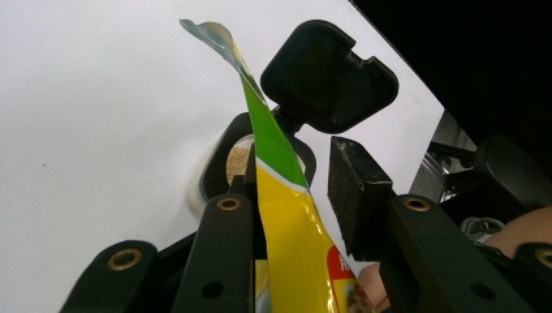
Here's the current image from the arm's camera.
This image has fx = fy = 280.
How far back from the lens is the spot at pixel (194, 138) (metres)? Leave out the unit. 0.27
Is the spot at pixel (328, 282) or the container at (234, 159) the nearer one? spot at pixel (328, 282)
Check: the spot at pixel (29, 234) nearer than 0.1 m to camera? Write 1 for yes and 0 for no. 0
